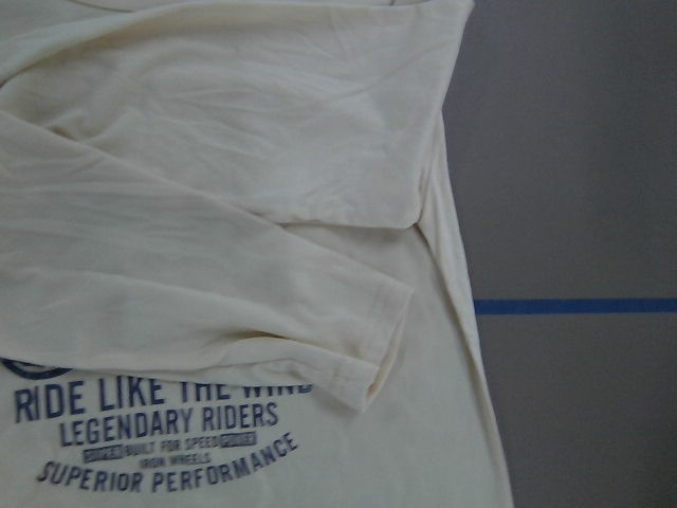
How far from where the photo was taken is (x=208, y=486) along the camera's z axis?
0.848ft

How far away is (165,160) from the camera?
281mm

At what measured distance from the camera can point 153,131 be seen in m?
0.282

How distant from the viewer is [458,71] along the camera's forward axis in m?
0.331

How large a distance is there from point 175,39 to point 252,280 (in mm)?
150

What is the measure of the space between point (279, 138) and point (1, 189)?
0.153m

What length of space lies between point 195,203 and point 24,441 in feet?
0.481

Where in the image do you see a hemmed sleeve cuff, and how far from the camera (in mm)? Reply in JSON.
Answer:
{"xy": [376, 339], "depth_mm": 293}

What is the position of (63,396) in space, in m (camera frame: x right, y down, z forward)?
(-0.142, 0.072, 0.254)

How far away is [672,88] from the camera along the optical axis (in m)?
0.369

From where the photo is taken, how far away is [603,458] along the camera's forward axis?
12.72 inches

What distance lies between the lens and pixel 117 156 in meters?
0.276

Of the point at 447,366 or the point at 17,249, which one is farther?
the point at 447,366

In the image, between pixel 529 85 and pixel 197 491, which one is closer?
pixel 197 491

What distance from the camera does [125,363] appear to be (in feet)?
0.859

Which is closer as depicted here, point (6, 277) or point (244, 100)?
point (6, 277)

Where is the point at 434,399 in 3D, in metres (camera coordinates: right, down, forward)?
(0.058, 0.087, 0.302)

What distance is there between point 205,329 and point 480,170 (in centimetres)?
20.1
